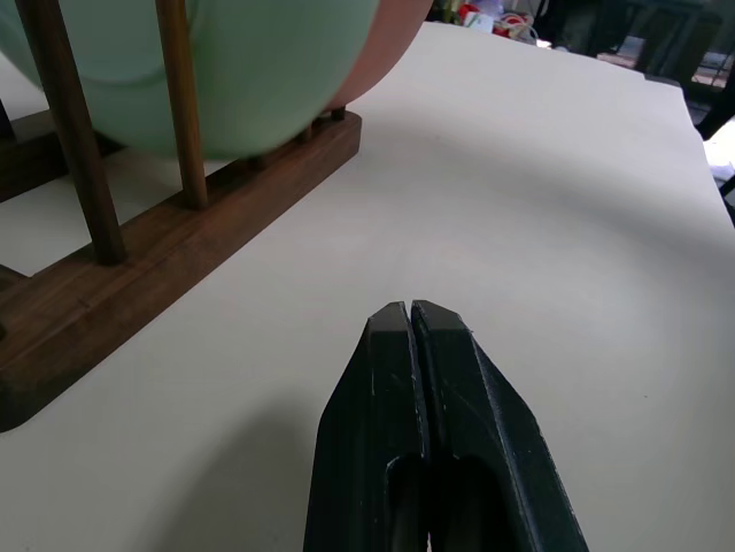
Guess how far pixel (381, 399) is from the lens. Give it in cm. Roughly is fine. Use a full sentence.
Pixel (381, 399) lies at roughly 7 cm from the camera.

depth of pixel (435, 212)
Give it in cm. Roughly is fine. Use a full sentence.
The distance between the lens and pixel (435, 212) is 23 cm.

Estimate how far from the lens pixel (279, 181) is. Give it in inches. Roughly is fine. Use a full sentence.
The distance from the camera to pixel (279, 181) is 8 in.

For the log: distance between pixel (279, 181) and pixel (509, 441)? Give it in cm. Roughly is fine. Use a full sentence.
The direct distance between pixel (279, 181) and pixel (509, 441) works out to 16 cm.

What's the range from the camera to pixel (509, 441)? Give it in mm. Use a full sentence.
The distance between the lens and pixel (509, 441) is 62 mm.

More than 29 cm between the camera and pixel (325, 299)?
no

